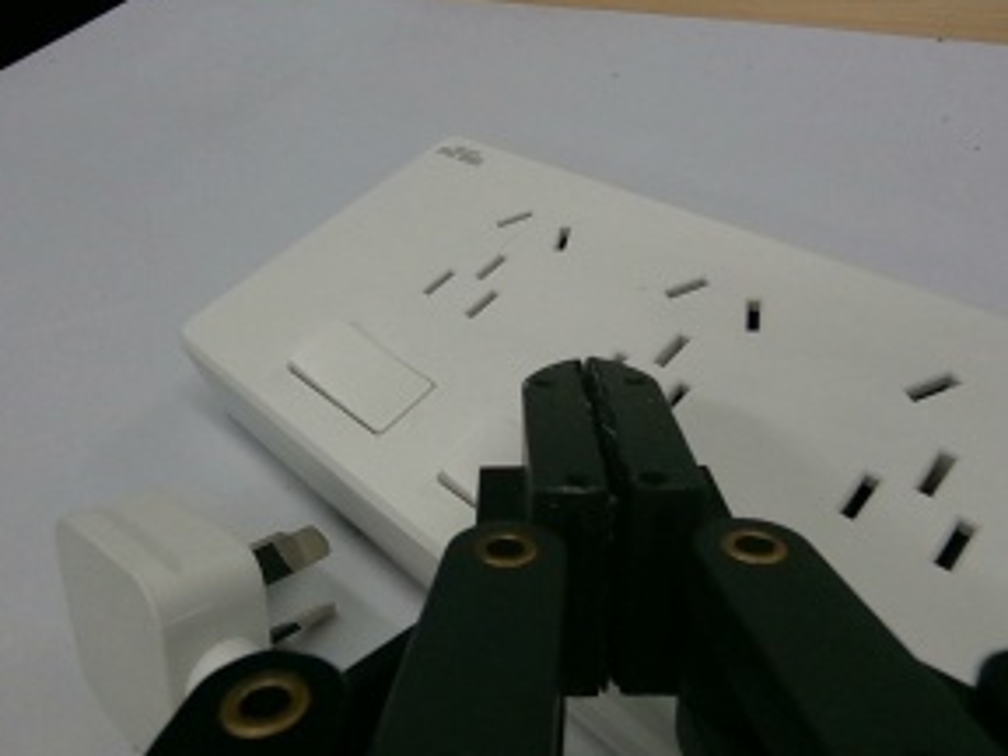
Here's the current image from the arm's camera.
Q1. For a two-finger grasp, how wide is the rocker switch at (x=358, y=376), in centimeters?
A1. 1.5 centimeters

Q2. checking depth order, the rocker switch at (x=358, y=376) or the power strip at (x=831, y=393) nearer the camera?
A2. the power strip

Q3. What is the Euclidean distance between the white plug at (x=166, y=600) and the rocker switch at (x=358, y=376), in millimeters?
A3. 51 millimeters

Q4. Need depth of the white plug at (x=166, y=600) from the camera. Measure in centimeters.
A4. 10.1 centimeters

